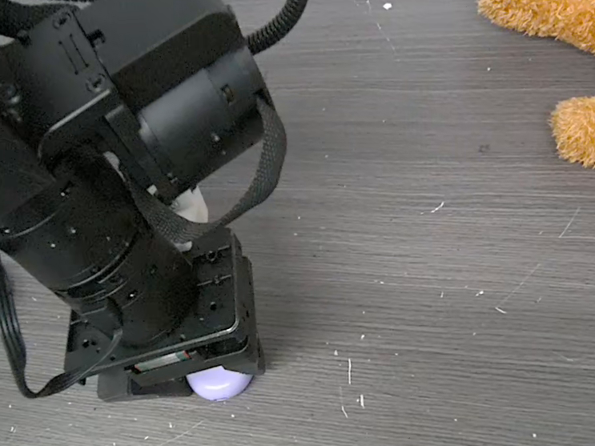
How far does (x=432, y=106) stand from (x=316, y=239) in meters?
0.145

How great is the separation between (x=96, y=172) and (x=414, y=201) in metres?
0.259

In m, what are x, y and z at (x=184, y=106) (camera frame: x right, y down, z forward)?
(-0.040, -0.036, 0.200)

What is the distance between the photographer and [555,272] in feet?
1.188

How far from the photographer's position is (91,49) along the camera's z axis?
19.3 centimetres

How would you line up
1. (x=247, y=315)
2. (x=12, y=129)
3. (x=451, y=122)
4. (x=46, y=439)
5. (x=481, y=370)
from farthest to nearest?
(x=451, y=122), (x=46, y=439), (x=481, y=370), (x=247, y=315), (x=12, y=129)

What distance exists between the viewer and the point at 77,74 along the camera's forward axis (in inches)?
7.47

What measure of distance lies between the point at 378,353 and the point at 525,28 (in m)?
0.271

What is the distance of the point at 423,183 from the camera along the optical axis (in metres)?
0.421

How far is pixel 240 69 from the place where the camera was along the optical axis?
202mm

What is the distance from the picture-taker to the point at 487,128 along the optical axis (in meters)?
0.436

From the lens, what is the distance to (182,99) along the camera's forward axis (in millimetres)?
200

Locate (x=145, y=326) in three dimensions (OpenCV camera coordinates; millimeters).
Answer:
(-73, 48, 259)

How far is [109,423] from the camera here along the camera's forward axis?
14.61 inches

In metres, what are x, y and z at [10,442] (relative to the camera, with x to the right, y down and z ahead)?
(-0.208, 0.151, 0.379)

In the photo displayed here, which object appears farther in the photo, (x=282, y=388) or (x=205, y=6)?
(x=282, y=388)

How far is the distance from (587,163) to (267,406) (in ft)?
0.924

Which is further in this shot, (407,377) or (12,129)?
(407,377)

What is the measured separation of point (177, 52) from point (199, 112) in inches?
0.77

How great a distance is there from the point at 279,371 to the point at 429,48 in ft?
0.974

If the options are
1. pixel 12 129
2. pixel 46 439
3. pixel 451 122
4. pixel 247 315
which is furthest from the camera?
pixel 451 122

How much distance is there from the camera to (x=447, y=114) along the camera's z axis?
0.451m

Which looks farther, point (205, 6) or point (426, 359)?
point (426, 359)
